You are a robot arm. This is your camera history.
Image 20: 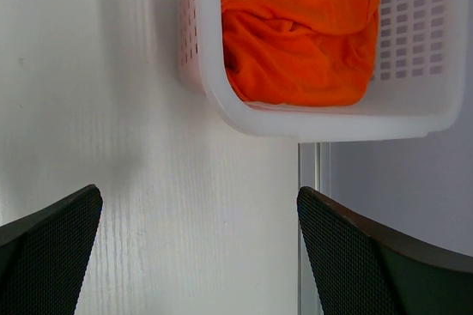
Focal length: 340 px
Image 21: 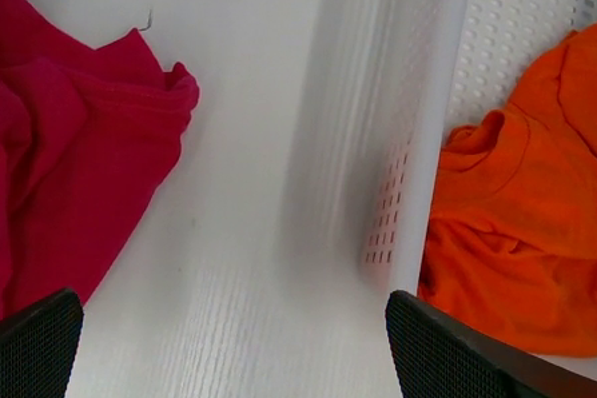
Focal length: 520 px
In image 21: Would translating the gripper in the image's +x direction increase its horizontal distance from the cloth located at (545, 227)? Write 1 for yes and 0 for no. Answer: 0
